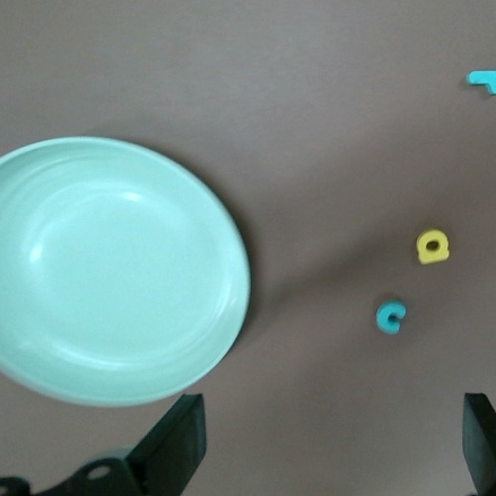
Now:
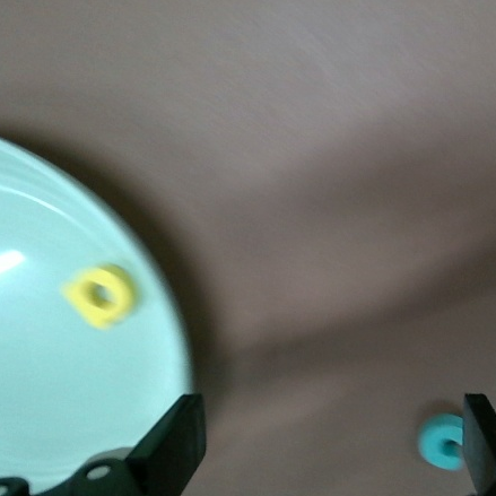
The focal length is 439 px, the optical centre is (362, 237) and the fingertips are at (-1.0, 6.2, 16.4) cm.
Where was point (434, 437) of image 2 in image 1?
[384, 314]
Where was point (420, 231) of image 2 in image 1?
[375, 199]
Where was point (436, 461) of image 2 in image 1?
[385, 328]
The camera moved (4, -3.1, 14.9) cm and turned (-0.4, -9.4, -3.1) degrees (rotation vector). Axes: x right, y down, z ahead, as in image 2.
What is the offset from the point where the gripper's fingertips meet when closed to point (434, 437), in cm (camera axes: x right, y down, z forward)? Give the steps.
Match in image 1: (384, 314)
Lens distortion: small
Without the rotation = (384, 314) rotated by (0.4, 9.4, 3.1) degrees = (453, 316)
Disparity in y = 316 - 437 = -121 px
Pixels from centre = 316 - 237 = 79 px
Depth = (focal length * move down - pixels from centre * move ahead) / disparity = (439 * (-3.1) - 79 * 14.9) / (-121) = (-1360.9 - 1177.1) / (-121) = -2538 / (-121) = 21.0 cm
Right of the camera = (x - centre x) * depth / focal length = (434 - 362) * 21.0 / 439 = 3.4 cm
Down from the camera = (y - centre y) * depth / focal length = (437 - 237) * 21.0 / 439 = 9.6 cm
From the fingertips = (right, down, depth) - fingertips = (3.4, 9.6, 21.0) - (-1.0, 6.2, 16.4) = (4.4, 3.4, 4.6) cm
Between the fingers? no
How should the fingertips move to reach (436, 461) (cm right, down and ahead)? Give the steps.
Match in image 1: (385, 328)
Lens distortion: small
Without the rotation = (385, 328) rotated by (0.4, 9.4, 3.1) degrees = (453, 330)
Disparity in y = 330 - 461 = -131 px
Pixels from centre = 330 - 237 = 93 px
Depth = (focal length * move down - pixels from centre * move ahead) / disparity = (439 * (-3.1) - 93 * 14.9) / (-131) = (-1360.9 - 1385.7) / (-131) = -2746.6 / (-131) = 21.0 cm
Right of the camera = (x - centre x) * depth / focal length = (436 - 362) * 21.0 / 439 = 3.5 cm
Down from the camera = (y - centre y) * depth / focal length = (461 - 237) * 21.0 / 439 = 10.7 cm
From the fingertips = (right, down, depth) - fingertips = (3.5, 10.7, 21.0) - (-1.0, 6.2, 16.4) = (4.5, 4.5, 4.6) cm
Between the fingers? no
